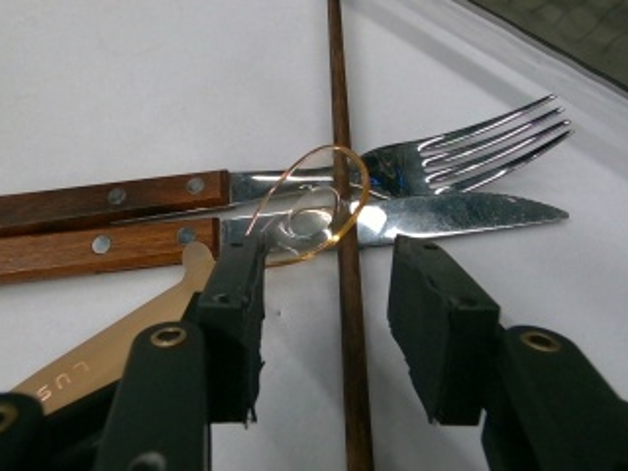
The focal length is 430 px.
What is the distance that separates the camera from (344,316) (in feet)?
0.415

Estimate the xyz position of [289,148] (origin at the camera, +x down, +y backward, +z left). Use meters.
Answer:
(-0.031, -0.151, 0.009)

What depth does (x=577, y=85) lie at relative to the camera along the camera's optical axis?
0.523 feet

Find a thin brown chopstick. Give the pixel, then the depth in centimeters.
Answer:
(346, 295), 12.9 centimeters

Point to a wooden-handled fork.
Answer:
(462, 138)

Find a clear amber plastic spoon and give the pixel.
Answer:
(309,207)

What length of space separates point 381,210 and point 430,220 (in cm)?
1.5

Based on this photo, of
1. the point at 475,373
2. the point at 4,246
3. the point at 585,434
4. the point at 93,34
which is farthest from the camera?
the point at 93,34

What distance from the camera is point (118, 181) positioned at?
0.149 meters

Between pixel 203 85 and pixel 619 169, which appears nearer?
pixel 619 169

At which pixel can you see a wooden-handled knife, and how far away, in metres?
[462,218], 0.137 metres

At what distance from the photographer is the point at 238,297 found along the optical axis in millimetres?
71

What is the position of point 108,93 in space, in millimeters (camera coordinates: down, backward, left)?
(-58, -167, 83)

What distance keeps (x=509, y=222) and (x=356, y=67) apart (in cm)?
8.1

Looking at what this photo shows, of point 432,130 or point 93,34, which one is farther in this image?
point 93,34

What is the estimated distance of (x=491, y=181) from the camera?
0.140 metres

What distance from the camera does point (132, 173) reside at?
0.492 ft

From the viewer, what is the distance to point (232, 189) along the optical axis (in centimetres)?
13.9

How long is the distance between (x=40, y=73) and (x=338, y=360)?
0.558 feet

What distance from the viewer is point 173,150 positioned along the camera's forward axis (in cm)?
15.3

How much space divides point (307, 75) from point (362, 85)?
2.2cm
